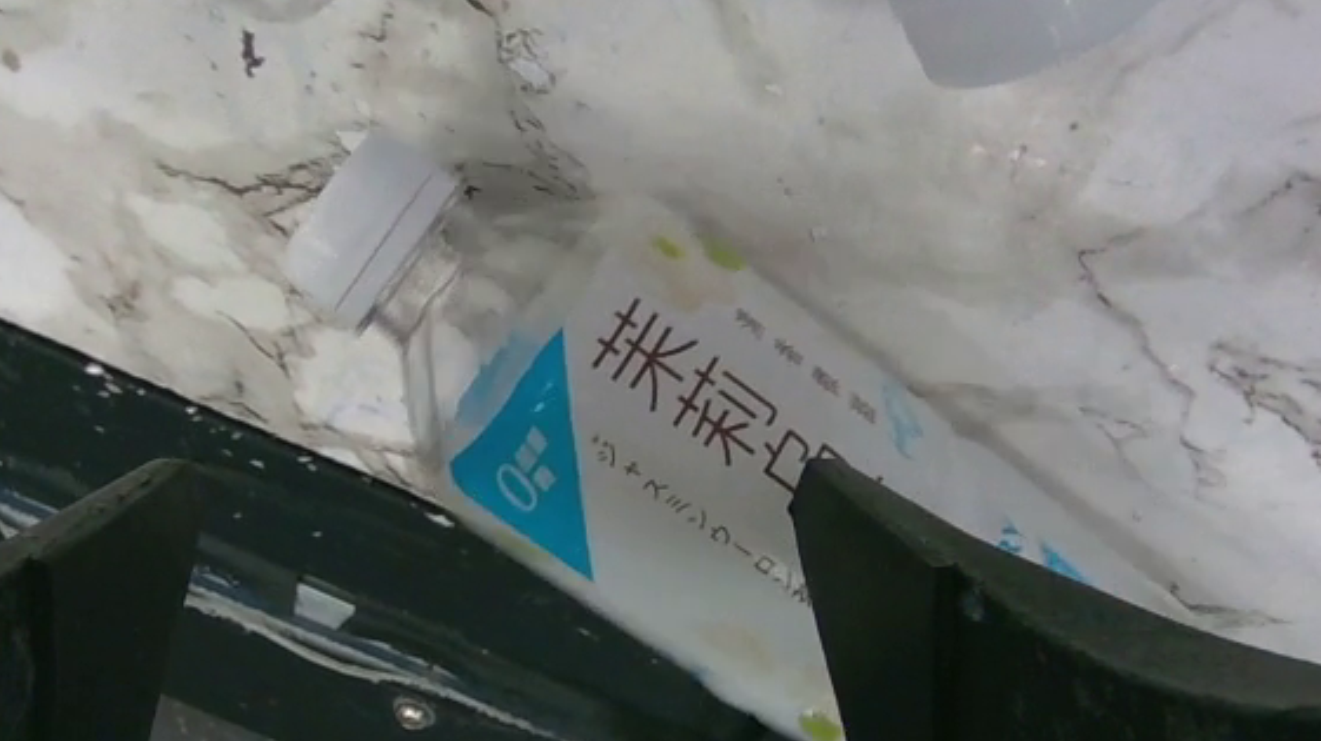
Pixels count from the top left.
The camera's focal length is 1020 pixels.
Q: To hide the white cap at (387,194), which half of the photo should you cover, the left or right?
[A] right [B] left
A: [B]
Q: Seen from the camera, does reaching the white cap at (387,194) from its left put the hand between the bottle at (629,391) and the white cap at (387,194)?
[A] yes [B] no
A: [B]
